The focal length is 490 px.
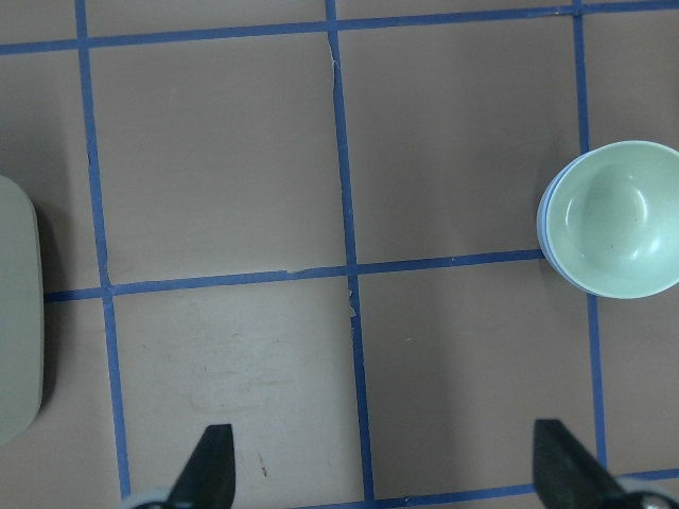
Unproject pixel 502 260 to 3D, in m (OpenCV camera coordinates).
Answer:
(0.159, 0.004, 0.491)

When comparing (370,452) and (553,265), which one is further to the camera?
(370,452)

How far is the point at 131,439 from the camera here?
0.484 metres

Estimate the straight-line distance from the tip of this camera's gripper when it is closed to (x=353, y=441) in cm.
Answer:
35.4

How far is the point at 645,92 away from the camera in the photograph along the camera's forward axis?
490 mm

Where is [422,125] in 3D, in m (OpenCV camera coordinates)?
(0.079, -0.128, 0.482)

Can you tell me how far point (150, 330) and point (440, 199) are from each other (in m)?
0.313

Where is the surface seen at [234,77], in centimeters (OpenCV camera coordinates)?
(-10.4, -17.3, 47.5)

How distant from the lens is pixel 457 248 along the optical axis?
1.602 ft

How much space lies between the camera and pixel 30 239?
45.3 cm

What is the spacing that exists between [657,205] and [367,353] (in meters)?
0.309

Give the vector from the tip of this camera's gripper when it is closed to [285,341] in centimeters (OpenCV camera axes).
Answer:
(-6.8, 2.7, 32.5)

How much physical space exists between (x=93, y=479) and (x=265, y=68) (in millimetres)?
438

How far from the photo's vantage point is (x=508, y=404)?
0.495 metres

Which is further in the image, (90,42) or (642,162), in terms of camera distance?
(90,42)

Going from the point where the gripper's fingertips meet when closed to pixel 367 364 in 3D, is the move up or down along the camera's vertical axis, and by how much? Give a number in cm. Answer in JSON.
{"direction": "down", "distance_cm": 5.0}

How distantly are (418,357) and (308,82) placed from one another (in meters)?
0.292

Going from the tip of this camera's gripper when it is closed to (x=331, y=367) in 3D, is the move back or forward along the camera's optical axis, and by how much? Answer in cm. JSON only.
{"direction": "forward", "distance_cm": 32.7}

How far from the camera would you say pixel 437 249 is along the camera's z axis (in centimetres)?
48.7

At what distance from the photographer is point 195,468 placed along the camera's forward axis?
0.120m

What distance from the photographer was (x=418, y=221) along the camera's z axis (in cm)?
48.6

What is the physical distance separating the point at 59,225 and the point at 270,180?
207 mm

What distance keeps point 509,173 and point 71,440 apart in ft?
1.660

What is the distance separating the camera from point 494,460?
0.497 m
